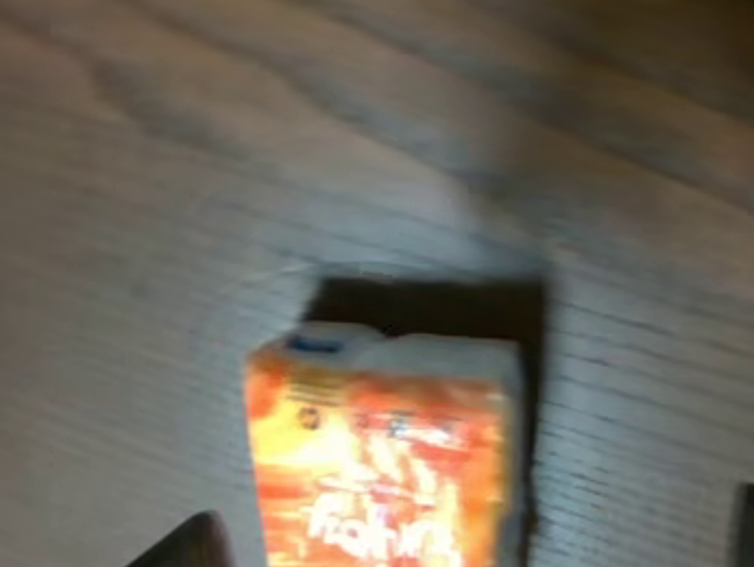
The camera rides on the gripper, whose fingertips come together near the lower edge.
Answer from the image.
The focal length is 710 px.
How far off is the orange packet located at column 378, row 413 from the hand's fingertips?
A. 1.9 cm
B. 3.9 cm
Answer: B. 3.9 cm
